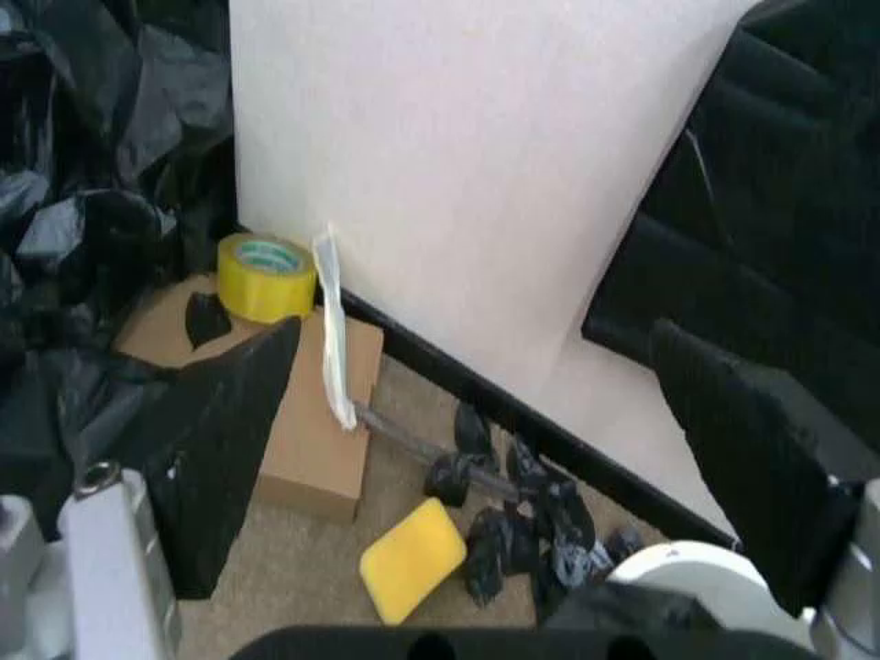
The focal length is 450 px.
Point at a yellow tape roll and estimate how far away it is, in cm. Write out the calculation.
Position in the image: (267, 275)
Edges: (217, 278), (315, 278)
Size in pixels = 315 − 217 = 98 px
Physical size ≈ 11.4 cm
Depth = focal length × physical size ÷ size in pixels = 450 × 11.4 ÷ 98 = 52.3 cm
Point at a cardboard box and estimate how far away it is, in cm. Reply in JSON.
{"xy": [312, 461], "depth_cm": 49.7}
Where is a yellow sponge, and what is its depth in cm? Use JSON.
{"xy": [414, 557], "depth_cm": 50.5}
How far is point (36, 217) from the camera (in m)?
0.41
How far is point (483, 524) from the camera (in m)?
0.56
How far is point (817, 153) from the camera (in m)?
0.34
